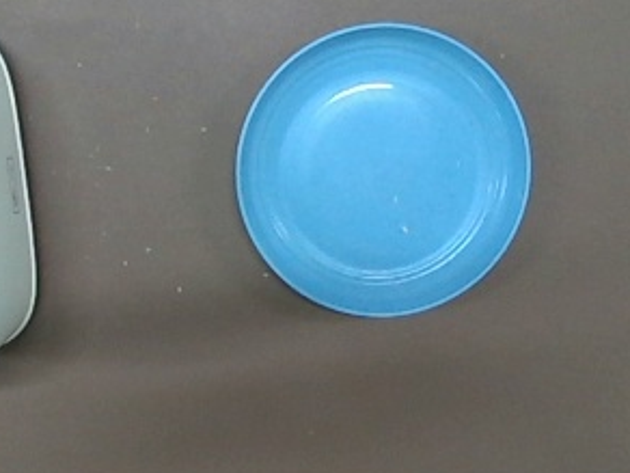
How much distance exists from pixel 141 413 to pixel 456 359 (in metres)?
0.232

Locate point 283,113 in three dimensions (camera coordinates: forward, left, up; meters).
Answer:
(0.570, 0.022, 0.084)

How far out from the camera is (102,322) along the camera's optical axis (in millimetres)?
596

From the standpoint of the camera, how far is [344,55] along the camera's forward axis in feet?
1.852

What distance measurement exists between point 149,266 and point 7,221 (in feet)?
0.364

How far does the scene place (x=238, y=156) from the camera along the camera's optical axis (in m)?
0.562

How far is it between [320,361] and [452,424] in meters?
0.107

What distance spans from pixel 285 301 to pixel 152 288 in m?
0.096

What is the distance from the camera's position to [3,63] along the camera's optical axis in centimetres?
55.0

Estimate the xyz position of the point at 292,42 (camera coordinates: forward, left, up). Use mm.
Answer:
(574, 17, 134)

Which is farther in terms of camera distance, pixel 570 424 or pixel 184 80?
pixel 570 424

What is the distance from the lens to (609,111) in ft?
1.957

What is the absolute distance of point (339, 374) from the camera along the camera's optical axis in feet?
2.015

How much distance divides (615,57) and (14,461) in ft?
1.703

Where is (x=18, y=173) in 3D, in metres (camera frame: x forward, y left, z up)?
(0.549, 0.201, 0.042)

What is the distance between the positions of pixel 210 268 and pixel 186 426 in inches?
4.68

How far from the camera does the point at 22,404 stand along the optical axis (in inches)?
23.69

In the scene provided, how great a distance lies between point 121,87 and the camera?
571 mm

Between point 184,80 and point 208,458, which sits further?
point 208,458

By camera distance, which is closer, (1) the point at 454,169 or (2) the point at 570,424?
(1) the point at 454,169

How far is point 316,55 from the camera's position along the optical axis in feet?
1.837
